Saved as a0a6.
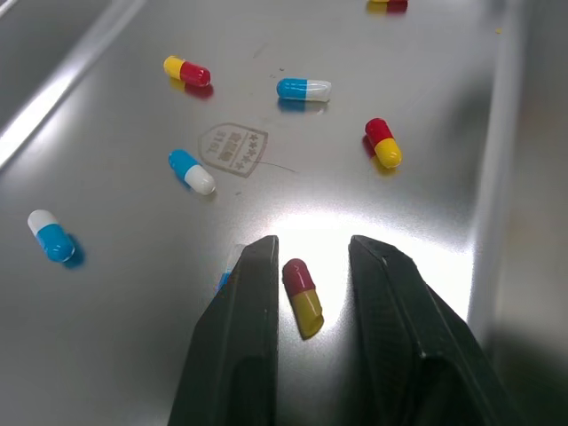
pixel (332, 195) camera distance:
11 cm
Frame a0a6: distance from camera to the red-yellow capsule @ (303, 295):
9 cm
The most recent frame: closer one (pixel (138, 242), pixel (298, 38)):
pixel (138, 242)
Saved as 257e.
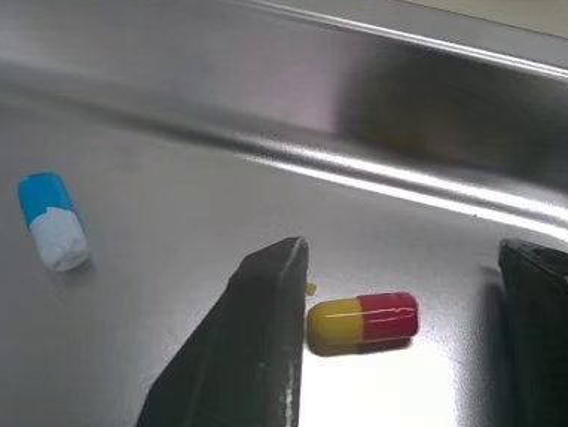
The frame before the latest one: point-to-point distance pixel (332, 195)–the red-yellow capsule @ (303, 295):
3 cm
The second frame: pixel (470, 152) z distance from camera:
11 cm
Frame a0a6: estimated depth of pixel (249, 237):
11 cm
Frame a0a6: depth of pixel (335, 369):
9 cm
